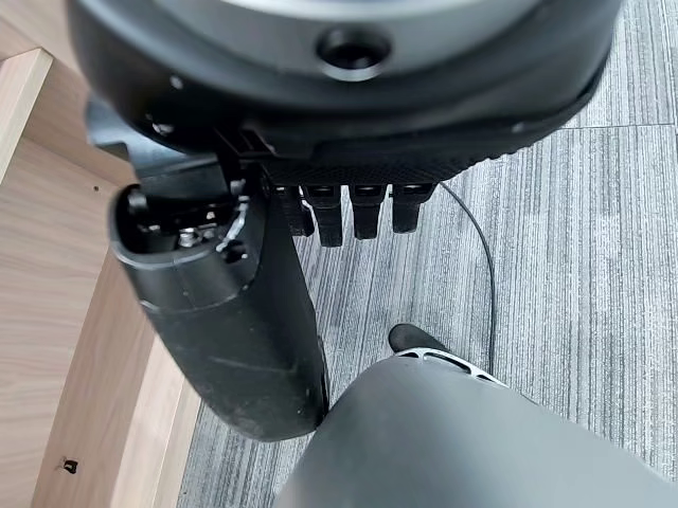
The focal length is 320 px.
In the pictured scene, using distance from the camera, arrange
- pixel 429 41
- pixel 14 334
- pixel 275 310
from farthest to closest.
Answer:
1. pixel 14 334
2. pixel 275 310
3. pixel 429 41

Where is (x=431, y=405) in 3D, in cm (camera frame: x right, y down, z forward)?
(2.3, 3.5, 8.0)

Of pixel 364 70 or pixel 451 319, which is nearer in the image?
pixel 364 70

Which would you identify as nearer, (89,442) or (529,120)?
(529,120)

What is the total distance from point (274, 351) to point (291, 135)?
45 millimetres

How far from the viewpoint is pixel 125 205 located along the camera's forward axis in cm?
6.1

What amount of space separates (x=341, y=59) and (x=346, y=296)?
56.3 centimetres

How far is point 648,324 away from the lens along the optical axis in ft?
1.610

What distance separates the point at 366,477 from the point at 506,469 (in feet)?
0.090

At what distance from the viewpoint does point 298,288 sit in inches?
2.96

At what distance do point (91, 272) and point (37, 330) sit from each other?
110 mm

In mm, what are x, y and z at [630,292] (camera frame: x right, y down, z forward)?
(465, 44, 508)

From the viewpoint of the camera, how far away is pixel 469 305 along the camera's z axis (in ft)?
1.837

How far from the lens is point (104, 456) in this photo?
0.423 metres

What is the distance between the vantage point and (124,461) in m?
0.415

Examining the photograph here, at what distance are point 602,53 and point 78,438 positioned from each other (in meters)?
0.628

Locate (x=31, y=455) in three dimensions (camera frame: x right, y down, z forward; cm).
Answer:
(-43.5, 27.0, 44.4)

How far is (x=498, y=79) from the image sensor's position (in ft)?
0.153

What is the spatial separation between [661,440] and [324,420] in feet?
2.038

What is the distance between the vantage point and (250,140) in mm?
54

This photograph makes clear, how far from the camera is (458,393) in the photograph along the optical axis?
0.084m

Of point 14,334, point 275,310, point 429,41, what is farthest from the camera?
point 14,334

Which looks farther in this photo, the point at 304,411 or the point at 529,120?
the point at 304,411
